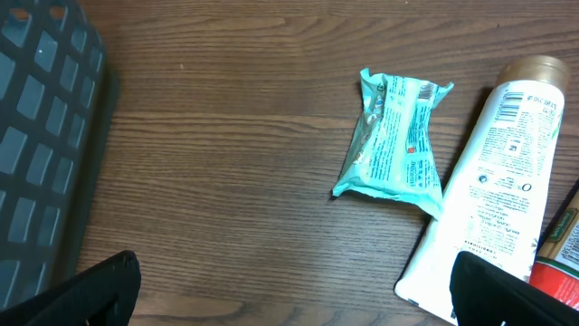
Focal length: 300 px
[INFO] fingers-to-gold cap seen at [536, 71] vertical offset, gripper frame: up: 0.038 m
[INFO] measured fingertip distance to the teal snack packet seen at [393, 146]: 0.161 m
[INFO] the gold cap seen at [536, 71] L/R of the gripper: right
